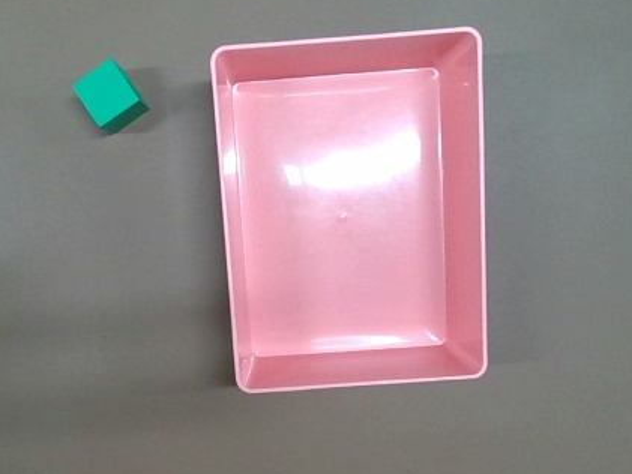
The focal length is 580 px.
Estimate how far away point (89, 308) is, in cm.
65.1
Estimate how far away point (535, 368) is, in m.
0.652
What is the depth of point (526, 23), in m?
0.594
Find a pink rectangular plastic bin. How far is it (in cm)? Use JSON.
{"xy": [350, 135], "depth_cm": 61.7}
